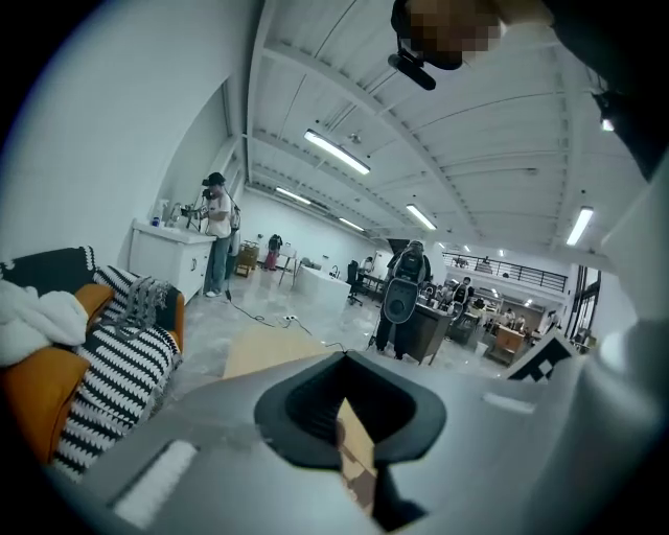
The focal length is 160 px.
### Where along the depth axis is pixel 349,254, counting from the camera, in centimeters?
Depth: 489.8 centimeters.

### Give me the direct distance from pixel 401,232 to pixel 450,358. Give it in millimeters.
Roughly 3730 millimeters.

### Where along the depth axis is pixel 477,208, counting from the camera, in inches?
I'd say 97.9 inches.

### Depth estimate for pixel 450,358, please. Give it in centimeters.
It's about 219.7 centimeters away.

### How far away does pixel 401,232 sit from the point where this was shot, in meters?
It's 4.741 meters away.

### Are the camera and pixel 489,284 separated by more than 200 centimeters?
yes

